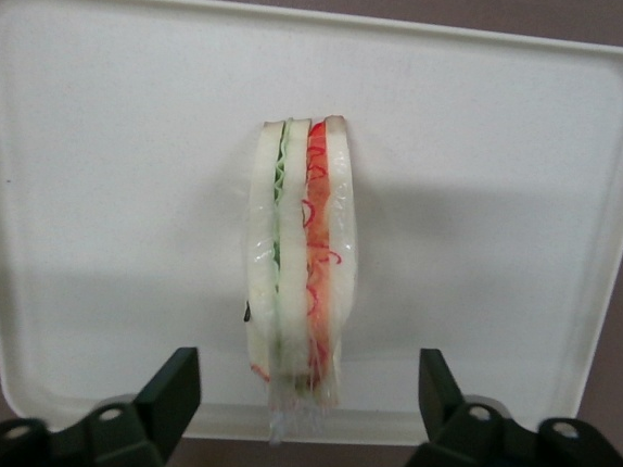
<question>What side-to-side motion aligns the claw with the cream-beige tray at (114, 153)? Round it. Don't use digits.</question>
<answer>left: twelve centimetres</answer>
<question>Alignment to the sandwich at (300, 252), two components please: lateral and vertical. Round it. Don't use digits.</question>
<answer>left: one centimetre, up: four centimetres</answer>
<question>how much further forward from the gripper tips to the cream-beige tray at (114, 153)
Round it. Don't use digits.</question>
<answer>nine centimetres</answer>
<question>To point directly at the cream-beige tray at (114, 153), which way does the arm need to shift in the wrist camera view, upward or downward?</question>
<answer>up</answer>
